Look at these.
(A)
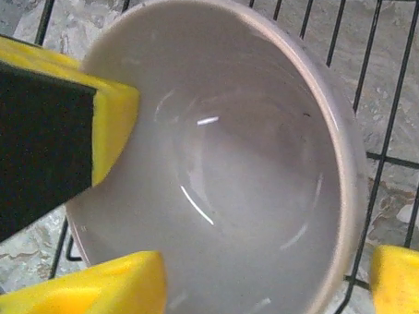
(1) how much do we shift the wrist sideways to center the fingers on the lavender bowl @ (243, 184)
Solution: left 0.009 m
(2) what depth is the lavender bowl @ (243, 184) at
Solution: 0.157 m
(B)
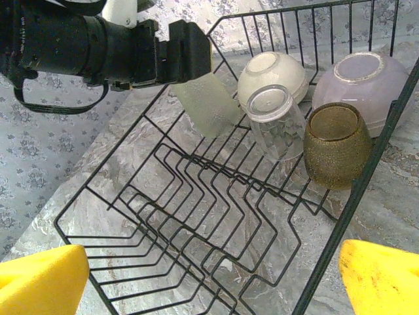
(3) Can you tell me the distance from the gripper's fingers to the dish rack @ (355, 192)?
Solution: 0.149 m
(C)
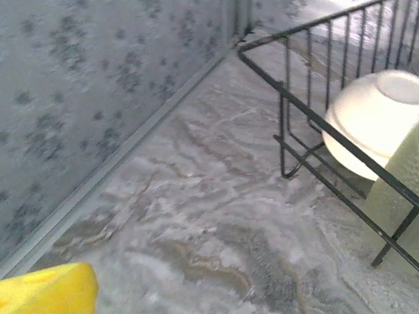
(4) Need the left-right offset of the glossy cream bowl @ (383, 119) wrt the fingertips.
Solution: right 0.101 m
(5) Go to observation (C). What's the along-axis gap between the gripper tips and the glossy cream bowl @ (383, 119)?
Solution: 0.189 m
